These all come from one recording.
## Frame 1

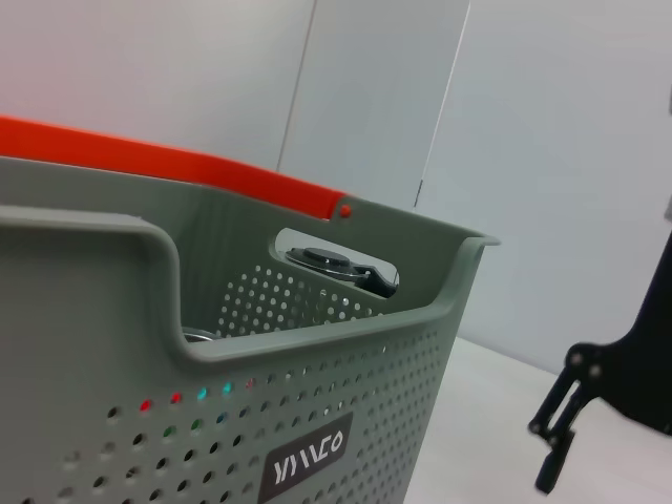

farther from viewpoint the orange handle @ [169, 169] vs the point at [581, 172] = The point at [581, 172]
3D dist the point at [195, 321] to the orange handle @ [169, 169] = 4.9 inches
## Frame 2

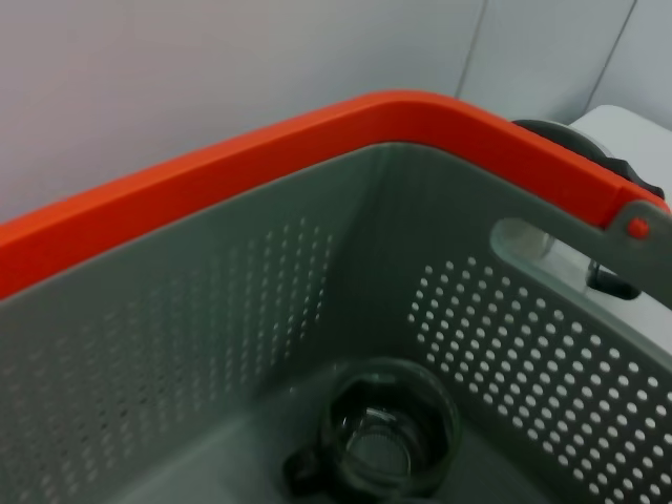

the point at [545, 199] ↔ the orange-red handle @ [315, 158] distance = 4.3 inches
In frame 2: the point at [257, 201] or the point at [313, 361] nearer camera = The point at [257, 201]
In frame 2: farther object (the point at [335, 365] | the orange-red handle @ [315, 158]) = The point at [335, 365]
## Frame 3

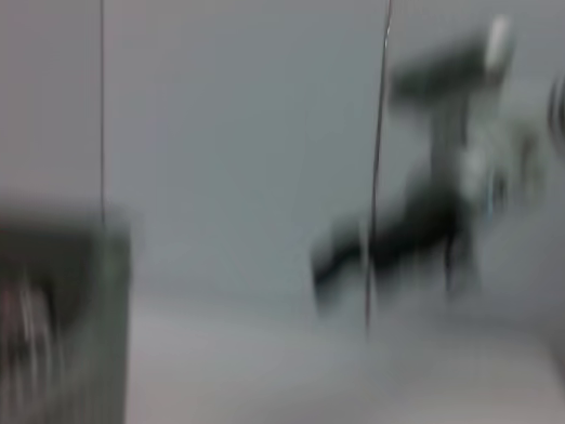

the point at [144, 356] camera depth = 26.3 inches
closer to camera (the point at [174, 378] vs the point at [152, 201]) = The point at [174, 378]
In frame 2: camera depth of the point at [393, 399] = 14.9 inches
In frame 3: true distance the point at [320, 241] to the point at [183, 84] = 11.2 inches
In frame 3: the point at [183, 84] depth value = 35.4 inches
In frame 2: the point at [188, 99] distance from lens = 11.2 inches
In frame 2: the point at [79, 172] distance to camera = 10.8 inches
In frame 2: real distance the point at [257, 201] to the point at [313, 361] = 6.2 inches
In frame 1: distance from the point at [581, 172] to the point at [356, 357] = 27.6 inches
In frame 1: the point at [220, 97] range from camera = 22.4 inches
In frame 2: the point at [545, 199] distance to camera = 11.8 inches
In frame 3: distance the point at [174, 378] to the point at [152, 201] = 14.4 inches
